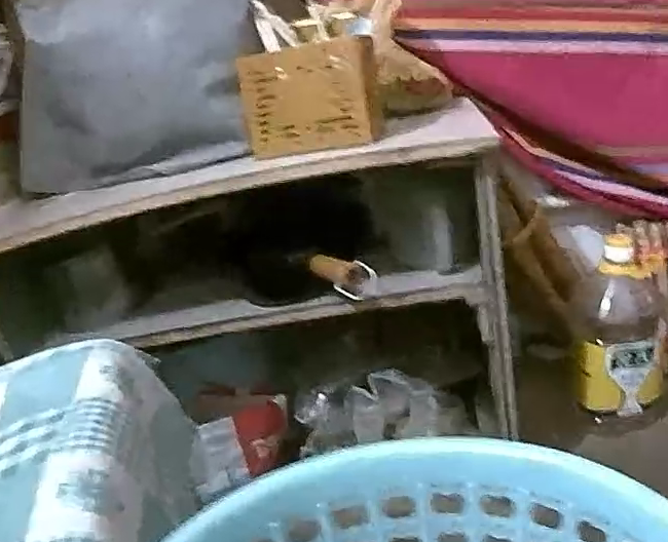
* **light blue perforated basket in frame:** Yes.
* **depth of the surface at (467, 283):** 0.785 m.
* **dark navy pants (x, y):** Not in frame.
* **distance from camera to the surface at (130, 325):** 0.921 m.
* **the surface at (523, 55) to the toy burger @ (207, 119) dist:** Toy burger not visible.
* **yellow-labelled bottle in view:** Yes.
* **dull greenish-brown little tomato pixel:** No dull greenish-brown little tomato in this image.
